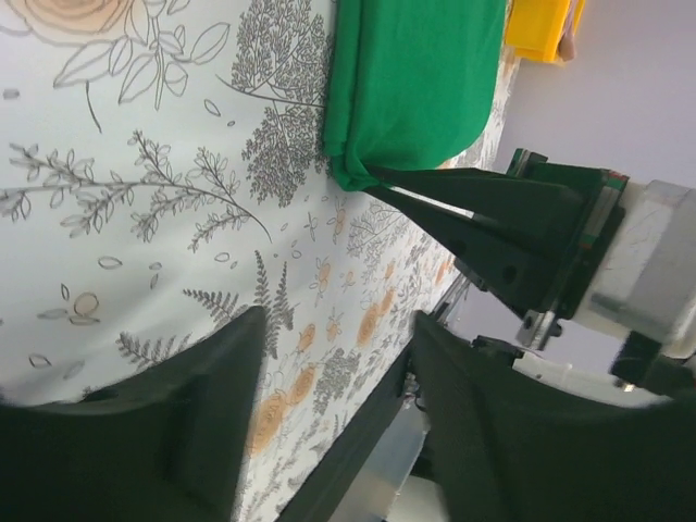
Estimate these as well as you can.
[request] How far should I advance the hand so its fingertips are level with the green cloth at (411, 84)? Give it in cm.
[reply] 15.0 cm
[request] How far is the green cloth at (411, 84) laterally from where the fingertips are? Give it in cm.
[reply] right: 4.1 cm
